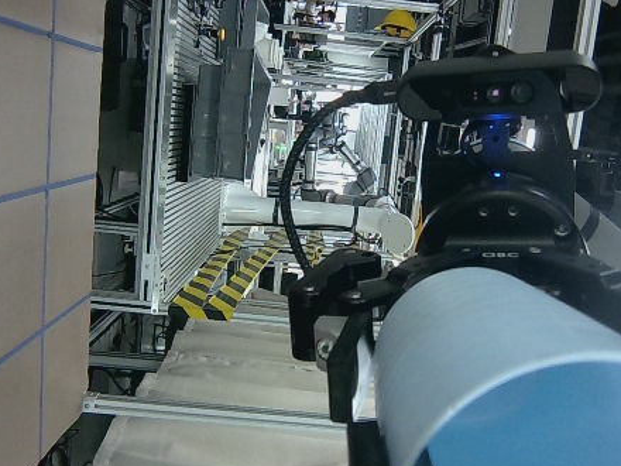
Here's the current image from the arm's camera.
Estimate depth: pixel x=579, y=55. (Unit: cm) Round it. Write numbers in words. twenty-seven centimetres
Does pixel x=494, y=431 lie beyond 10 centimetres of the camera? yes
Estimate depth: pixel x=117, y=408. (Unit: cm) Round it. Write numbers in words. one hundred thirty-seven centimetres
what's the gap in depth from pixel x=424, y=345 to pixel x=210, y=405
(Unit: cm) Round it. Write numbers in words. one hundred twenty-one centimetres
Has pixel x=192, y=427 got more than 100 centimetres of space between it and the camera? yes
